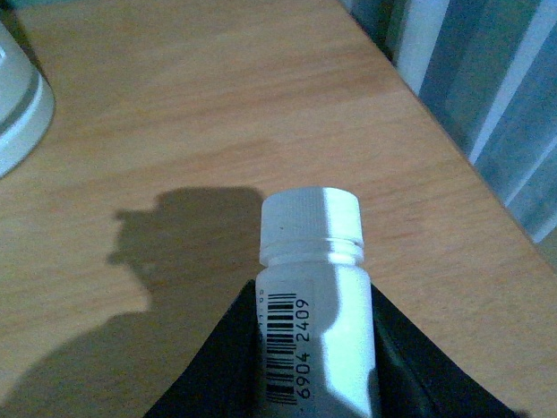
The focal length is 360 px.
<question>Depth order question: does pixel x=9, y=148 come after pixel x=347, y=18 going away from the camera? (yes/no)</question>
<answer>No</answer>
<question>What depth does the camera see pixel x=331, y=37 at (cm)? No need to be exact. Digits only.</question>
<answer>26</answer>
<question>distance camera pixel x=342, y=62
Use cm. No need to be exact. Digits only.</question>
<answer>24</answer>
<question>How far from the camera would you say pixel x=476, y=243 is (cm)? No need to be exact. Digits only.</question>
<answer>15</answer>
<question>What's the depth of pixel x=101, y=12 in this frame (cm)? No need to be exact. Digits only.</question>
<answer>29</answer>
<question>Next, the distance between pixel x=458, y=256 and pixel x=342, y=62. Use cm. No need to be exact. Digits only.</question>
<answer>15</answer>
